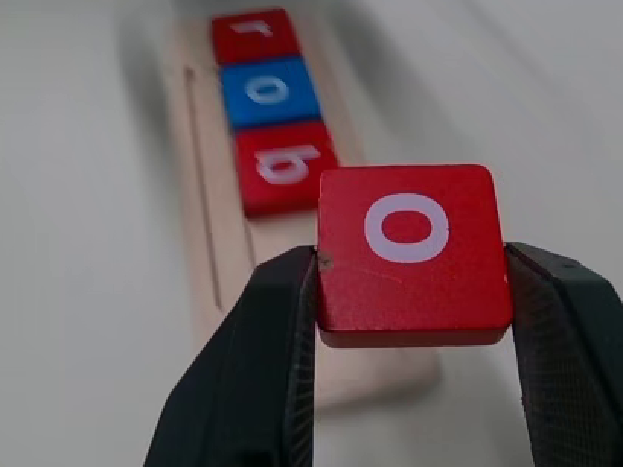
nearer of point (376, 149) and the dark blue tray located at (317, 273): dark blue tray not visible
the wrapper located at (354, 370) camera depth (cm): not in the image
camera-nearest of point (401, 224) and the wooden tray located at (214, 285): point (401, 224)
